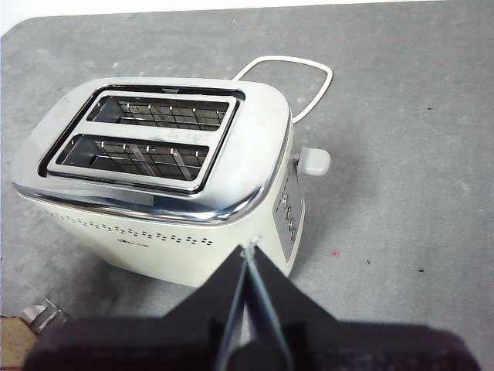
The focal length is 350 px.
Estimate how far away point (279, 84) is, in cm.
60.5
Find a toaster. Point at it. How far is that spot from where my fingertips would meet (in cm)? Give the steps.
Where the fingertips would meet: pixel (252, 251), depth ≈ 13.4 cm
Toaster: pixel (174, 193), depth ≈ 26.6 cm
Forward = object depth - fingertip depth = 26.6 - 13.4 = 13.2 cm
Right of the fingertips ≈ -6.0 cm
Down from the fingertips ≈ -1.9 cm
Distance = sqrt(forward^2 + right^2 + down^2) = sqrt(13.2^2 + (-6.0)^2 + (-1.9)^2) = 14.6 cm
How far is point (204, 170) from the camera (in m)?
0.27
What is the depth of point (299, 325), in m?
0.06
